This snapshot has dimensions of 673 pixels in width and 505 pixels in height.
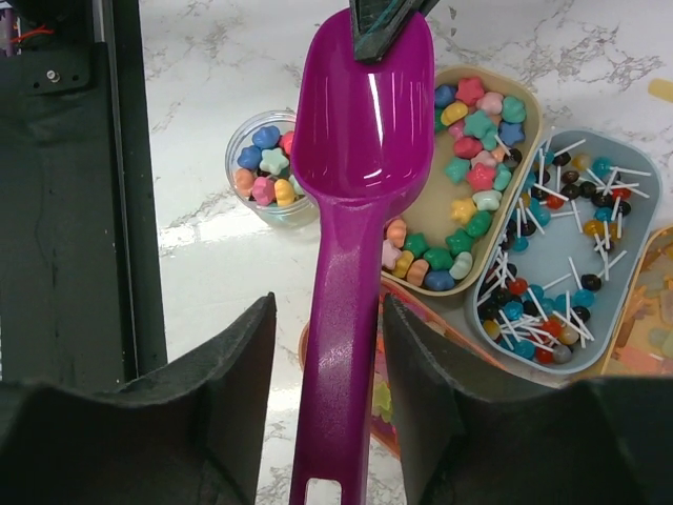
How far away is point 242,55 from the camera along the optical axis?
1.324 feet

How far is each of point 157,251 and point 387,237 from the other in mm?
214

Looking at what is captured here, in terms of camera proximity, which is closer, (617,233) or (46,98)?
(617,233)

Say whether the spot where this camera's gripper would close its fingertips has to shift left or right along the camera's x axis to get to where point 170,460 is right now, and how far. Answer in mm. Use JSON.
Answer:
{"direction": "left", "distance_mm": 21}

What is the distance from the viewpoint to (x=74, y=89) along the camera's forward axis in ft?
1.313

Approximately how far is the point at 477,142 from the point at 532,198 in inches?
2.57

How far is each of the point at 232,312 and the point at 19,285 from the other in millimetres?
205

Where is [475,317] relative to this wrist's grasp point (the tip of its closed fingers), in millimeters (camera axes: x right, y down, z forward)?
(108, 27, 158)

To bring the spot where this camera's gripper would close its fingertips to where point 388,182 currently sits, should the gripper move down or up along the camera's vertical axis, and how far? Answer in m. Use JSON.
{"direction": "up", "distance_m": 0.051}

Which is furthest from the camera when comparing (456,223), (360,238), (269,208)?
(456,223)

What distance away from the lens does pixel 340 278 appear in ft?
0.449

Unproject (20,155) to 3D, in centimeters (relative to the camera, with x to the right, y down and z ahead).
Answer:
(-30.8, -9.6, 39.9)

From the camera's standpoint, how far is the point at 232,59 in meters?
0.404

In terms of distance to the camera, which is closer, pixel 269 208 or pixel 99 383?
pixel 269 208

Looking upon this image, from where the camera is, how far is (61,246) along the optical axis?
15.08 inches

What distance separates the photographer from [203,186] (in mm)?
386

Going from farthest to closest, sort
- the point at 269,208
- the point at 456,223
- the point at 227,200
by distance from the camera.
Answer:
the point at 227,200
the point at 456,223
the point at 269,208

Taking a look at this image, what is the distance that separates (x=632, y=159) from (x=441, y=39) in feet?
0.652

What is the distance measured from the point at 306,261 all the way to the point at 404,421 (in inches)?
10.47

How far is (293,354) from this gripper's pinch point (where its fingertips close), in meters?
0.221

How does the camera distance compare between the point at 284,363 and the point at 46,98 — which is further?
the point at 46,98

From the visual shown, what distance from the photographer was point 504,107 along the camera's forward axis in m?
0.345

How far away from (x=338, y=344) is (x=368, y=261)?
29 millimetres

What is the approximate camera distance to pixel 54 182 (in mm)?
393

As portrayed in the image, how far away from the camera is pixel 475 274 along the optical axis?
0.313m

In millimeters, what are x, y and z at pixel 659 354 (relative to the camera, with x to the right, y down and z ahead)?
(259, 80, 324)

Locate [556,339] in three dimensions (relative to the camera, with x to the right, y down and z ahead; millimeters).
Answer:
(173, 67, 317)
